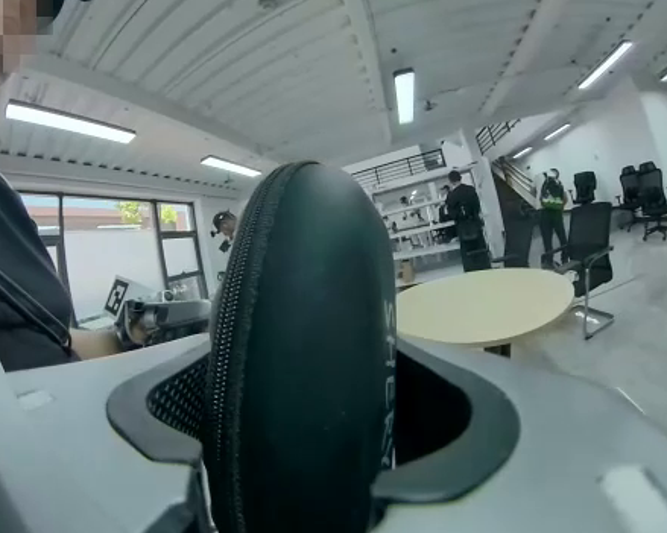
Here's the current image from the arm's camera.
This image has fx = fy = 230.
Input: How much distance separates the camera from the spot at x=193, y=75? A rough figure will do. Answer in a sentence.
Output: The distance from the camera to the spot at x=193, y=75 is 53 inches.
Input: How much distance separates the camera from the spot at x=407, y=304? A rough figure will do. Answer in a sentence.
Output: The distance from the camera to the spot at x=407, y=304 is 53 inches.
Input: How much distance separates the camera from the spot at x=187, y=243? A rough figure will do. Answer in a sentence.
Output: The distance from the camera to the spot at x=187, y=243 is 165 inches.
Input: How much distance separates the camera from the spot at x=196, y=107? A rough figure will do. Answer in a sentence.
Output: The distance from the camera to the spot at x=196, y=107 is 71 inches.
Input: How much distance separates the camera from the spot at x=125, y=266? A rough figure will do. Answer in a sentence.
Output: The distance from the camera to the spot at x=125, y=266 is 114 inches.
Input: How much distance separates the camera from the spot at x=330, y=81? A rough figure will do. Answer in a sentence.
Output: The distance from the camera to the spot at x=330, y=81 is 79 inches.
